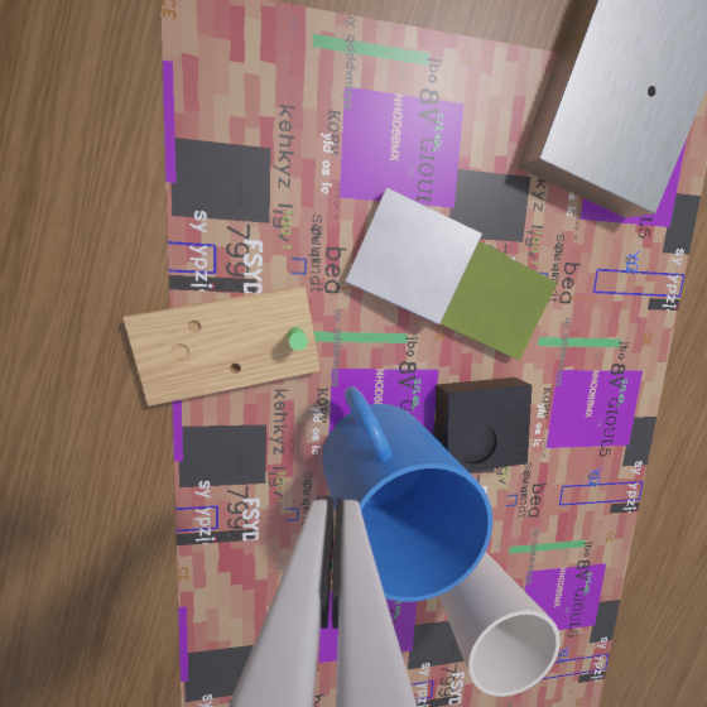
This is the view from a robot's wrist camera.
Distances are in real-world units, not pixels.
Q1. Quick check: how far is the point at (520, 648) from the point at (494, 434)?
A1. 154 mm

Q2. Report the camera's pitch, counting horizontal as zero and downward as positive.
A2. 74 degrees

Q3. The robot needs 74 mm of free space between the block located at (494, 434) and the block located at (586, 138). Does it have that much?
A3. Yes

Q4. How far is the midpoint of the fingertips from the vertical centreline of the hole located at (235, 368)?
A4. 45 mm

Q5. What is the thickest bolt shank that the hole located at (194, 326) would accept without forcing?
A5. 9 mm

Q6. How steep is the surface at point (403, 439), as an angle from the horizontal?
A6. 90 degrees

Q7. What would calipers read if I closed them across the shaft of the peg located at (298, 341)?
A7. 12 mm

